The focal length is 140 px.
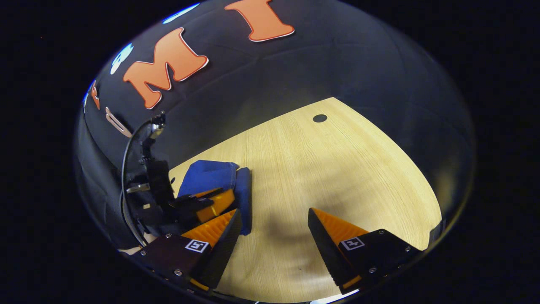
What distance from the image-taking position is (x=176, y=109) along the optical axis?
16.41 inches

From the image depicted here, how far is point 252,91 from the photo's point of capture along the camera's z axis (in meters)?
0.448

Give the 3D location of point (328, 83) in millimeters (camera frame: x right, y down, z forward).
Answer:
(238, -338, 451)

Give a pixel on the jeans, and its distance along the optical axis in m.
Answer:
(211, 177), 0.349 m

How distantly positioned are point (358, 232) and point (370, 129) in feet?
1.170

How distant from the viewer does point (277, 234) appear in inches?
8.93

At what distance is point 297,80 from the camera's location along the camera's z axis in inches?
17.04

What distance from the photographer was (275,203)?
28.2 cm

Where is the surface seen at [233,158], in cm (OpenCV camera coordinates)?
(-13.0, 1.5, 46.7)

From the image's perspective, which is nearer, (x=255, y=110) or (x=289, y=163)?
(x=289, y=163)

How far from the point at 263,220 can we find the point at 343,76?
64.2 centimetres

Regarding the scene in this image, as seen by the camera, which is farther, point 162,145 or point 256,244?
point 162,145

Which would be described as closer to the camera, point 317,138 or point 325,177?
point 325,177

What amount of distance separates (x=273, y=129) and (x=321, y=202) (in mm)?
352

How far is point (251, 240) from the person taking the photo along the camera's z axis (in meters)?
0.233

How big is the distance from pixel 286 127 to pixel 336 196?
1.094 ft

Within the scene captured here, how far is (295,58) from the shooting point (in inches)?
13.86

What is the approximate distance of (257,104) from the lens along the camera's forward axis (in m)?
0.500
